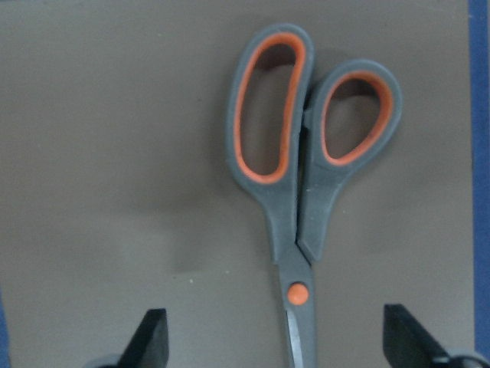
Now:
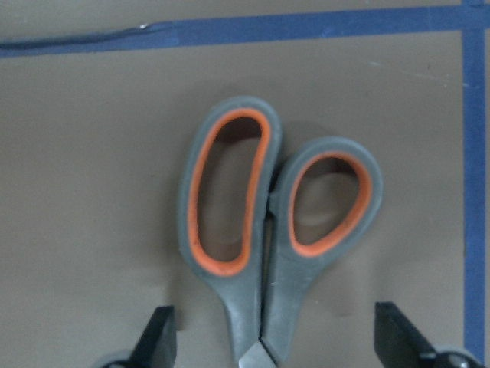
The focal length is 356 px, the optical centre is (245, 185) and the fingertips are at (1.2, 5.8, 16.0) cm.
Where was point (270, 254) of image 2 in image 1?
[304, 166]
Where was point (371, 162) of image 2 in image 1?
[392, 80]
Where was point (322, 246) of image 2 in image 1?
[350, 156]
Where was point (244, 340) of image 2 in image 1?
[282, 242]
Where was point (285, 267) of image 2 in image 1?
[319, 175]
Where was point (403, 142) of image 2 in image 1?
[418, 66]
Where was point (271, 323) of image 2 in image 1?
[306, 225]
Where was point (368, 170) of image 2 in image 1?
[389, 87]
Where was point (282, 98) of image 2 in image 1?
[313, 27]
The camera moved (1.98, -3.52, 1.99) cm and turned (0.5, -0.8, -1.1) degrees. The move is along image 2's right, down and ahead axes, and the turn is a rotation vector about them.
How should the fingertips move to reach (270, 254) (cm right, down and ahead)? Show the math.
Match in image 1: (304, 166)
Lens distortion: small
Without the rotation = (304, 166) rotated by (-0.5, 0.8, 1.1) degrees = (309, 170)
Disparity in y = 170 − 254 = -84 px
Pixels from centre = 170 − 185 = -15 px
Depth = (focal length × move down − pixels from centre × move ahead) ÷ disparity = (356 × (-3.52) − (-15) × 1.99) ÷ (-84) = (-1253.12 − (-29.85)) ÷ (-84) = -1223.27 ÷ (-84) = 14.6 cm
Right of the camera = (x − centre x) × depth ÷ focal length = (270 − 245) × 14.6 ÷ 356 = 1.0 cm
Down from the camera = (y − centre y) × depth ÷ focal length = (254 − 185) × 14.6 ÷ 356 = 2.8 cm
From the fingertips = (right, down, depth) − fingertips = (1.0, 2.8, 14.6) − (1.2, 5.8, 16.0) = (-0.2, -3.0, -1.4) cm
Between the fingers? no
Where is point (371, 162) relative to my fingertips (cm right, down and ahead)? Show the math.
Match in image 1: (392, 80)
Lens distortion: small
Without the rotation = (392, 80) rotated by (-0.5, 0.8, 1.1) degrees = (399, 86)
Disparity in y = 86 − 162 = -76 px
Pixels from centre = 86 − 185 = -99 px
Depth = (focal length × move down − pixels from centre × move ahead) ÷ disparity = (356 × (-3.52) − (-99) × 1.99) ÷ (-76) = (-1253.12 − (-197.01)) ÷ (-76) = -1056.11 ÷ (-76) = 13.9 cm
Right of the camera = (x − centre x) × depth ÷ focal length = (371 − 245) × 13.9 ÷ 356 = 4.9 cm
Down from the camera = (y − centre y) × depth ÷ focal length = (162 − 185) × 13.9 ÷ 356 = -0.9 cm
From the fingertips = (right, down, depth) − fingertips = (4.9, -0.9, 13.9) − (1.2, 5.8, 16.0) = (3.7, -6.7, -2.1) cm
Between the fingers? no
